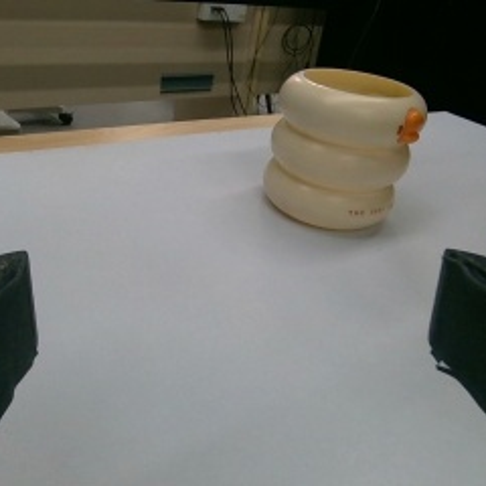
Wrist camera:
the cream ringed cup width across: 9.6cm
